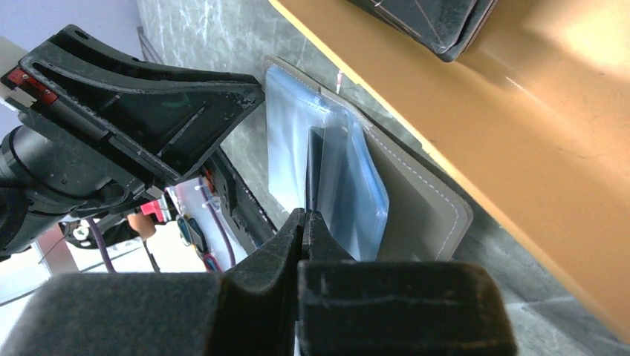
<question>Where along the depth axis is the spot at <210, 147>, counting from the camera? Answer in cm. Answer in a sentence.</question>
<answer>The image puts the spot at <210, 147> at a depth of 22.1 centimetres.</answer>
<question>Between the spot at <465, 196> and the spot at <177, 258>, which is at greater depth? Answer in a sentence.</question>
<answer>Looking at the spot at <465, 196> and the spot at <177, 258>, the one further back is the spot at <177, 258>.</answer>
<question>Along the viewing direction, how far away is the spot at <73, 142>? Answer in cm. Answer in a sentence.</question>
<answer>The camera is separated from the spot at <73, 142> by 17.8 centimetres.</answer>
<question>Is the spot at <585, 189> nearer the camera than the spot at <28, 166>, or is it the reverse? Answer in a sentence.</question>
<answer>In the depth comparison of the spot at <585, 189> and the spot at <28, 166>, the closer one is the spot at <585, 189>.</answer>
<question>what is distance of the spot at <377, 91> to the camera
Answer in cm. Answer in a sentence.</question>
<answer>From the lens, the spot at <377, 91> is about 8.2 centimetres away.</answer>
